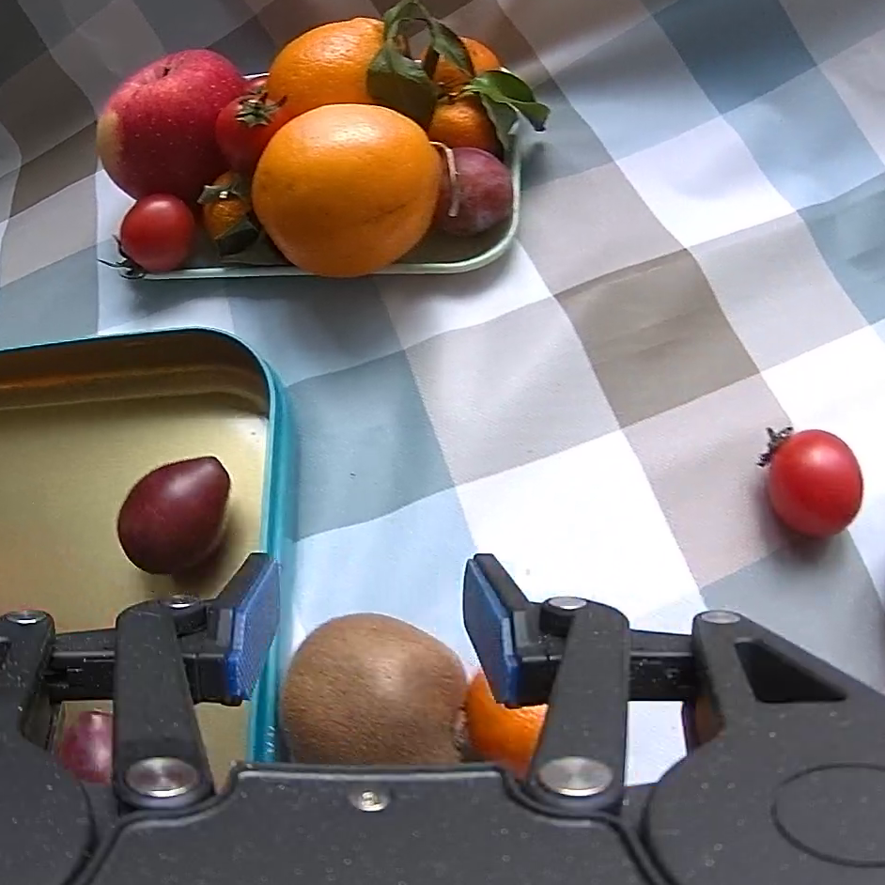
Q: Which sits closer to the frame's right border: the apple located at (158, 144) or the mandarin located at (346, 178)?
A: the mandarin
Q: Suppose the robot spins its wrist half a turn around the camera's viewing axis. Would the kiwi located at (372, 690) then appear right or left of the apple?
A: left
